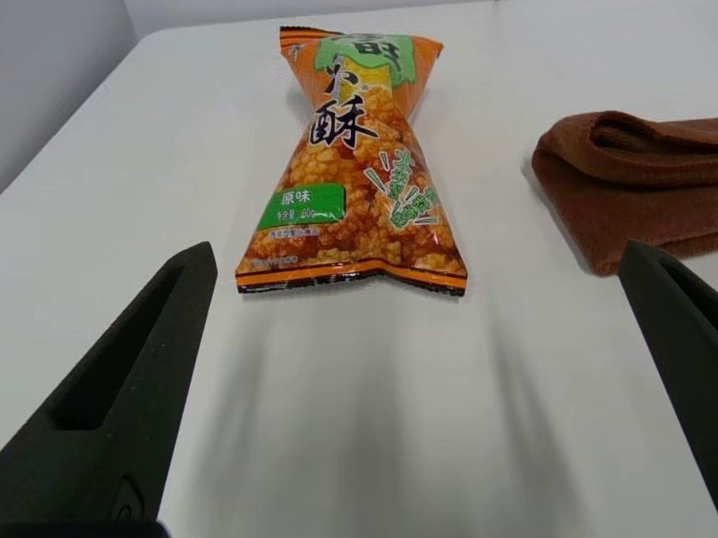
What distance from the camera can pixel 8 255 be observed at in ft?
1.009

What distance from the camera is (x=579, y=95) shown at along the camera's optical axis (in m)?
0.383

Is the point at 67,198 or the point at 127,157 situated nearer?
the point at 67,198

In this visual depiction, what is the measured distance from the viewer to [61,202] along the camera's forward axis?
0.345 metres

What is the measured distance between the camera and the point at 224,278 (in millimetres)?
272

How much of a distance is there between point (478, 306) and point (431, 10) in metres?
0.434

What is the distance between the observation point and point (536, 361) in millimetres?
211

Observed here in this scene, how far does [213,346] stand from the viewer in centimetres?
23.7

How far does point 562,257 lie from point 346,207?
108 millimetres

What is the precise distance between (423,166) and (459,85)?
0.196 meters

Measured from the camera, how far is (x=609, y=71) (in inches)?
16.12

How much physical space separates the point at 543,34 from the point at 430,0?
15.3 cm

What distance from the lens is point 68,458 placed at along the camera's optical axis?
0.069m

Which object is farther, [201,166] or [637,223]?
[201,166]

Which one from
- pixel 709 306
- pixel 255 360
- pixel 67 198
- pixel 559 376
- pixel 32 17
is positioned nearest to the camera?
pixel 709 306

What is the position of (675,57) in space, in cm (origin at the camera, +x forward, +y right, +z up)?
(41.6, 25.1, 16.8)

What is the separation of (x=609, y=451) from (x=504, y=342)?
5.9 cm

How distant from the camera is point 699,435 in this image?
8.9 cm

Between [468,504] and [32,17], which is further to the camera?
[32,17]

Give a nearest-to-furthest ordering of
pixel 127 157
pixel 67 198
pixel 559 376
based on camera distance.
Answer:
pixel 559 376
pixel 67 198
pixel 127 157

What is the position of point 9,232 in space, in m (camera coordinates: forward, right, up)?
(0.324, -0.205, 0.021)

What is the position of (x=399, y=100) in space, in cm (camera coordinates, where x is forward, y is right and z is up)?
(27.4, 2.1, 8.6)

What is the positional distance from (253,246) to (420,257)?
0.074 meters
